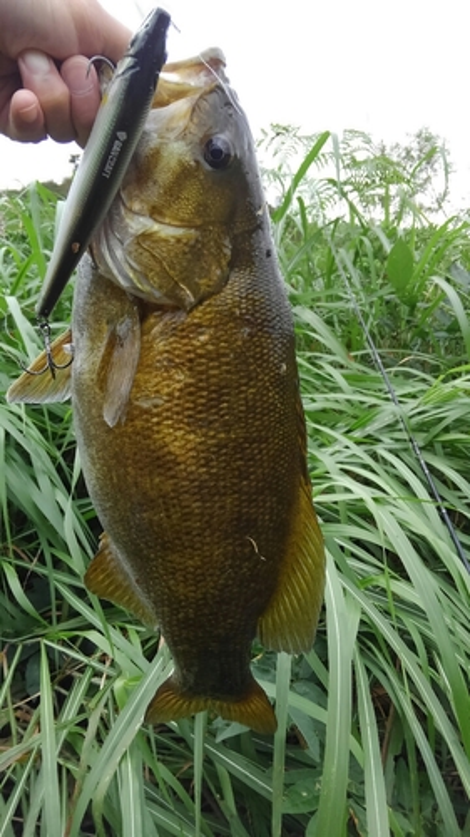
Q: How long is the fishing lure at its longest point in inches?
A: 6 inches.
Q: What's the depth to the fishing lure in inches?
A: 15 inches.
